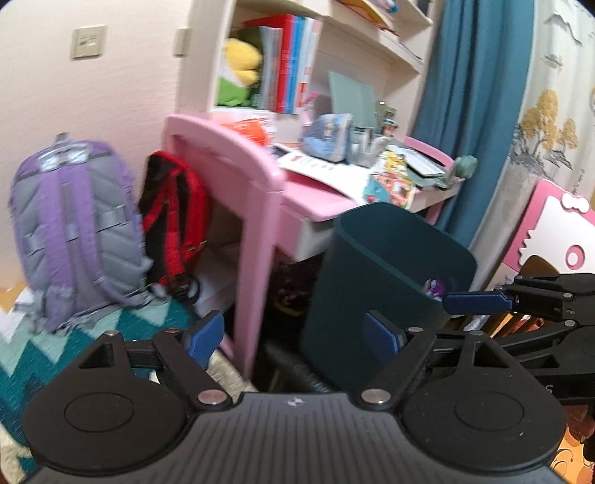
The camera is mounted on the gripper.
Of the two, the spot at pixel (x=481, y=266) and the plush toy near (x=238, y=71), the one nearest the camera is the plush toy near (x=238, y=71).
Of the two, the pink desk near (x=320, y=201) and the spot at pixel (x=89, y=130), the one nearest the camera is the pink desk near (x=320, y=201).
Of the two, the spot at pixel (x=215, y=267) and the spot at pixel (x=490, y=252), the one nearest the camera is the spot at pixel (x=215, y=267).
Of the two, the spot at pixel (x=434, y=82) and the spot at pixel (x=181, y=300), the one nearest the camera is the spot at pixel (x=181, y=300).
The direct distance between the plush toy near (x=238, y=71) and the pink desk near (x=320, y=201) works out to 40.8 cm.
Relative to the camera, the spot at pixel (x=487, y=144) sits at a depth of 97.3 cm.
